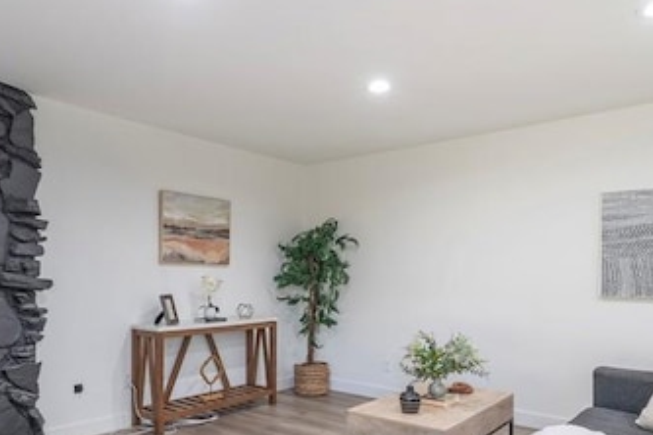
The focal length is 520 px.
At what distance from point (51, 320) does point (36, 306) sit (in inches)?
9.4

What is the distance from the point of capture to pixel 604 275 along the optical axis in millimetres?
4161

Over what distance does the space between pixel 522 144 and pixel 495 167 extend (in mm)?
283

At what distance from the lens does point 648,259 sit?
403 cm

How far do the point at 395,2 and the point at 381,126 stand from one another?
80.0 inches

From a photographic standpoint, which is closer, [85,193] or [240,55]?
[240,55]

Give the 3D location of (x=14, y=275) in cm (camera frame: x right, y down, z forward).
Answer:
(-204, 38, 320)

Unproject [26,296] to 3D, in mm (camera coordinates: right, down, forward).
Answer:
(-2015, 534, 3273)

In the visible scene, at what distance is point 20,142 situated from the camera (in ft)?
11.1

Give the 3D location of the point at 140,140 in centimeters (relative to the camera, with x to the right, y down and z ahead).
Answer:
(-158, -63, 432)

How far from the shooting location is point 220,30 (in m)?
2.74

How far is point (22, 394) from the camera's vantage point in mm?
3182

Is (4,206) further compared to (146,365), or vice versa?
(146,365)

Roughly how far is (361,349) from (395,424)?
2.57m

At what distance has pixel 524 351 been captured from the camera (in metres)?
4.45

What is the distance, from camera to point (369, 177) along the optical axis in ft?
18.3

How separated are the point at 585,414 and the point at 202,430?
2.69 meters

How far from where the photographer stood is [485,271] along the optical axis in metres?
4.73

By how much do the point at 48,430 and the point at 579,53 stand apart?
417 centimetres

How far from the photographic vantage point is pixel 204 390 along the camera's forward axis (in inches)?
181

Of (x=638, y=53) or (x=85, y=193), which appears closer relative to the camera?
(x=638, y=53)
